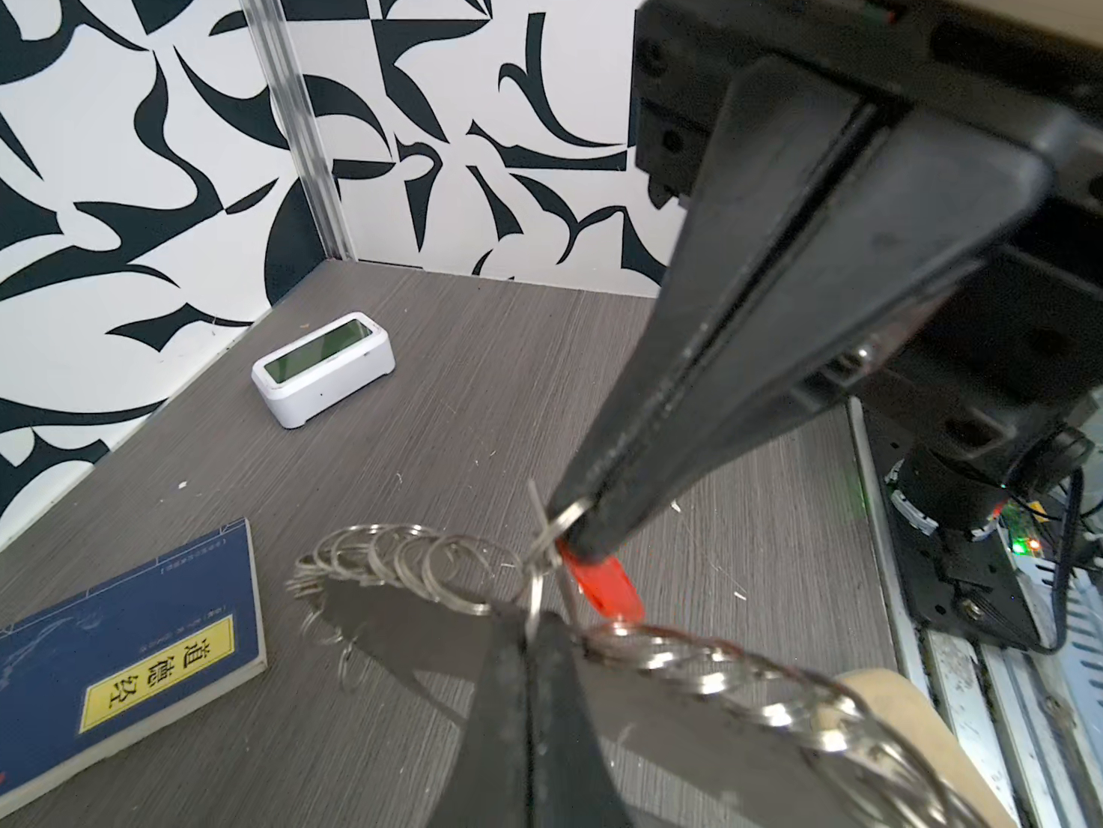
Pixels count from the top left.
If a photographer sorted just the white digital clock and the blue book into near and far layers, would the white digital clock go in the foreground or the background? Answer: the background
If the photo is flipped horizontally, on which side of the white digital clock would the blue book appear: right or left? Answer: right
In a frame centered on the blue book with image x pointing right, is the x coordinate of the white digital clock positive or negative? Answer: positive
